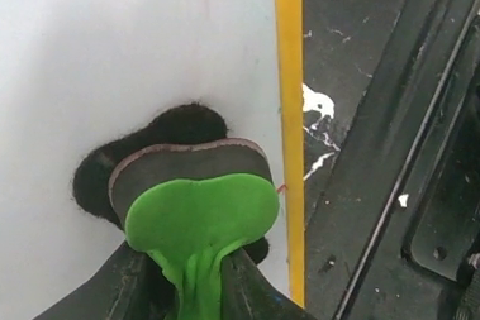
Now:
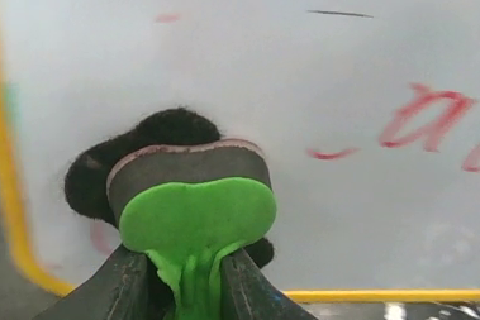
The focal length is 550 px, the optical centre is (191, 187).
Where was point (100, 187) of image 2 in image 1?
moved
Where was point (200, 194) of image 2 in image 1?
moved
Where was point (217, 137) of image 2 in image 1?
moved
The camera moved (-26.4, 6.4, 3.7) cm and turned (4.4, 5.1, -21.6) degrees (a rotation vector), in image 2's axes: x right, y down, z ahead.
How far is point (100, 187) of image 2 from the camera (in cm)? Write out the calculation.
Same point in image 1: it moved, so can't triangulate
Estimated depth ≈ 13.0 cm
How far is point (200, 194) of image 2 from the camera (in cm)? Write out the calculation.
Same point in image 1: it moved, so can't triangulate
Estimated depth ≈ 11.8 cm
